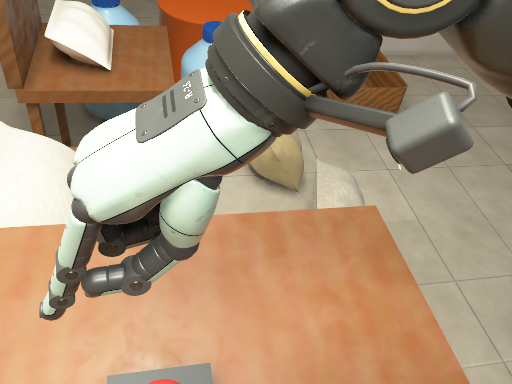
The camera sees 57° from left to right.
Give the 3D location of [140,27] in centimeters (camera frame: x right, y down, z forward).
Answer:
(-41.1, -58.6, 168.9)

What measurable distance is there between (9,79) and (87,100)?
0.206 metres

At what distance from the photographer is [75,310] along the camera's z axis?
0.576 metres

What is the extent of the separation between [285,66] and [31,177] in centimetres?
80.9

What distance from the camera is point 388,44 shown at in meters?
2.869

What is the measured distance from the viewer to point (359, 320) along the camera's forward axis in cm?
61.3

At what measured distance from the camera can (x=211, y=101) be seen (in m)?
0.221

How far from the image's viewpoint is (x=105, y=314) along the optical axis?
577 mm

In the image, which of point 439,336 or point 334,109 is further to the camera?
point 439,336

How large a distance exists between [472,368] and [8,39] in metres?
1.589

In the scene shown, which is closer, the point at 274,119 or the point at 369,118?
the point at 369,118

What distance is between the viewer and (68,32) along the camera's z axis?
1370 millimetres

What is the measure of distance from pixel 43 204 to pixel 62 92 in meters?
0.584

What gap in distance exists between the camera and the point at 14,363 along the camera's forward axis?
0.520 metres

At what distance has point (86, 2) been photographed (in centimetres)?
296.9

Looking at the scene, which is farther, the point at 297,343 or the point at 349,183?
the point at 349,183

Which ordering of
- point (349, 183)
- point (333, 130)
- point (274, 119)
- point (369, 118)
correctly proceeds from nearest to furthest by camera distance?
point (369, 118) < point (274, 119) < point (349, 183) < point (333, 130)

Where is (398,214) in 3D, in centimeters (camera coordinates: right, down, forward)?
(56.1, 8.9, 186.7)

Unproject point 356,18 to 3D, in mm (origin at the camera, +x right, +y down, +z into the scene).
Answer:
(40, -70, 190)

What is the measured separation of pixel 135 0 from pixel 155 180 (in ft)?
10.487

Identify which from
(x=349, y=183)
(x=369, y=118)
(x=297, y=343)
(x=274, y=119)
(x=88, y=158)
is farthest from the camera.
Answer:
(x=349, y=183)

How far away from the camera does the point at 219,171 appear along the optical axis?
0.229 meters

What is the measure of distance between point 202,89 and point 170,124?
0.023 m
